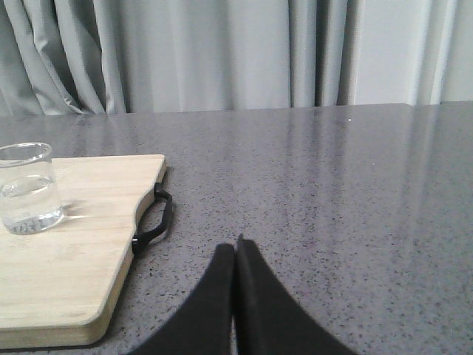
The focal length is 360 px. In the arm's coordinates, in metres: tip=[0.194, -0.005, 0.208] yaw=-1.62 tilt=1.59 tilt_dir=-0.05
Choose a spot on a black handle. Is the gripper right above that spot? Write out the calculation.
Black handle: at (156, 222)
Going straight down, the gripper lands: below the picture
Offset right in the picture ≈ -0.080 m
Offset up in the picture ≈ 0.198 m
Picture right, in the arm's axes = (cos(yaw), sin(yaw)) = (cos(-1.62), sin(-1.62)) = (-0.049, -0.999)
Picture up, in the arm's axes = (-sin(yaw), cos(yaw)) = (0.999, -0.049)
Move = offset right · picture right + offset up · picture up = -0.080 · (-0.049, -0.999) + 0.198 · (0.999, -0.049) = (0.202, 0.070) m
Goal = tip + move = (0.194, -0.005) + (0.202, 0.070) = (0.396, 0.065) m
Length of the move = √(0.202² + 0.070²) = 0.214 m
Lined up (within 0.02 m)? 0.214 ≥ 0.02, so no
